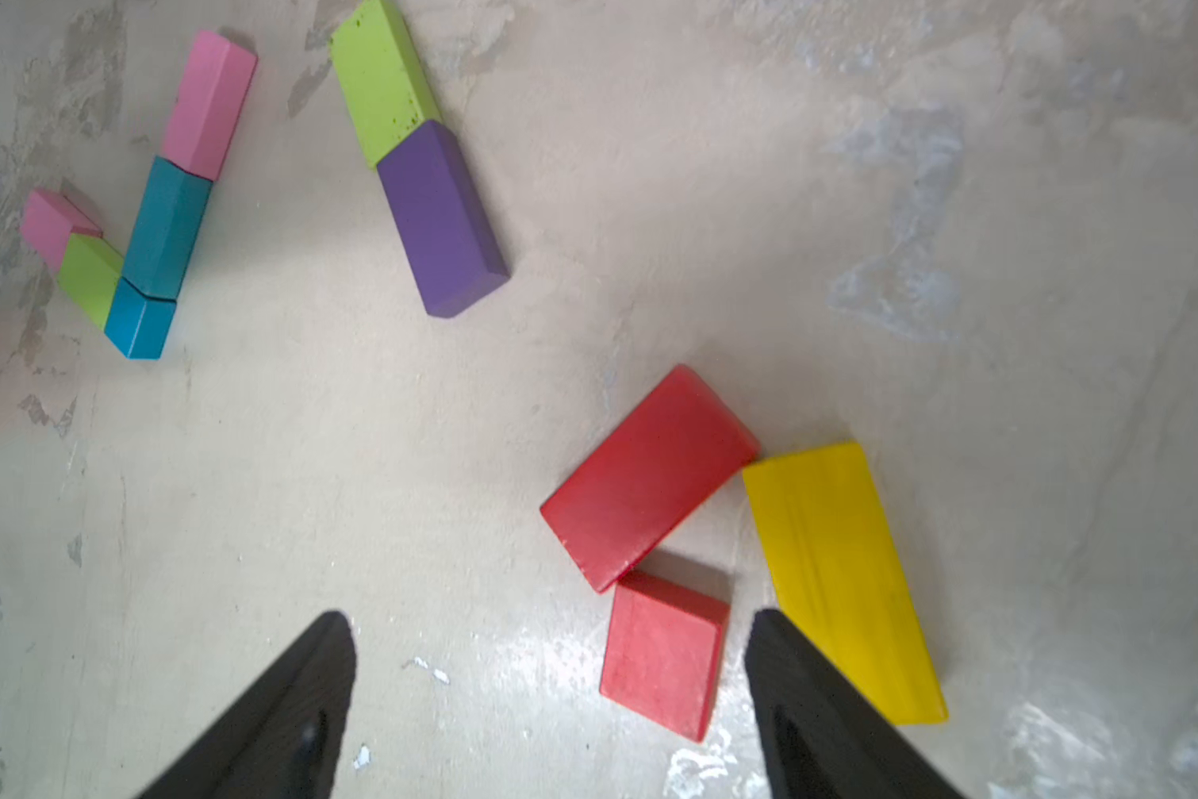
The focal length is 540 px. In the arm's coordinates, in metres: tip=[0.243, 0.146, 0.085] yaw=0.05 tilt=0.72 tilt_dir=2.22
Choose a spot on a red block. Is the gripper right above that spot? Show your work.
Red block: at (677, 446)
Where the gripper would land: (662, 551)
Offset right in the picture ~ 0.009 m
Offset up in the picture ~ 0.031 m
Picture right, in the arm's axes = (cos(yaw), sin(yaw)) = (cos(0.05), sin(0.05)) = (0.999, 0.050)
Picture up, in the arm's axes = (-sin(yaw), cos(yaw)) = (-0.050, 0.999)
Move = offset right * picture right + offset up * picture up = 0.009 * (0.999, 0.050) + 0.031 * (-0.050, 0.999) = (0.007, 0.031) m
Goal = tip + move = (0.243, 0.146) + (0.007, 0.031) = (0.250, 0.177) m
Distance to move = sqrt(0.007**2 + 0.031**2) = 0.032 m
Lined up (within 0.02 m)? 0.032 >= 0.02, so no
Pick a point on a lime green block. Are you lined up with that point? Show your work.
Lime green block: at (381, 76)
Where the gripper would land: (662, 551)
Offset right in the picture ~ -0.101 m
Offset up in the picture ~ 0.157 m
Picture right, in the arm's axes = (cos(yaw), sin(yaw)) = (cos(0.05), sin(0.05)) = (0.999, 0.050)
Picture up, in the arm's axes = (-sin(yaw), cos(yaw)) = (-0.050, 0.999)
Move = offset right * picture right + offset up * picture up = -0.101 * (0.999, 0.050) + 0.157 * (-0.050, 0.999) = (-0.109, 0.152) m
Goal = tip + move = (0.243, 0.146) + (-0.109, 0.152) = (0.134, 0.298) m
Distance to move = sqrt((-0.109)**2 + 0.152**2) = 0.187 m
Lined up (within 0.02 m)? 0.187 >= 0.02, so no
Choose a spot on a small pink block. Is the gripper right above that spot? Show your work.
Small pink block: at (217, 76)
Where the gripper would land: (662, 551)
Offset right in the picture ~ -0.204 m
Offset up in the picture ~ 0.183 m
Picture right, in the arm's axes = (cos(yaw), sin(yaw)) = (cos(0.05), sin(0.05)) = (0.999, 0.050)
Picture up, in the arm's axes = (-sin(yaw), cos(yaw)) = (-0.050, 0.999)
Move = offset right * picture right + offset up * picture up = -0.204 * (0.999, 0.050) + 0.183 * (-0.050, 0.999) = (-0.213, 0.173) m
Goal = tip + move = (0.243, 0.146) + (-0.213, 0.173) = (0.030, 0.319) m
Distance to move = sqrt((-0.213)**2 + 0.173**2) = 0.274 m
Lined up (within 0.02 m)? 0.274 >= 0.02, so no
